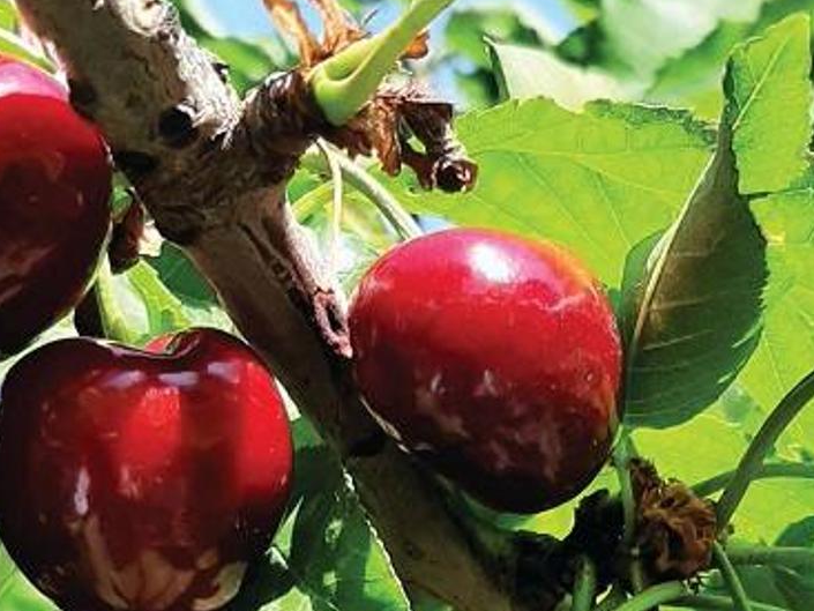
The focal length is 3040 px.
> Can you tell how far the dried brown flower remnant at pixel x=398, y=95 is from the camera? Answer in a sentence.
Looking through the camera, the dried brown flower remnant at pixel x=398, y=95 is about 24.5 centimeters away.
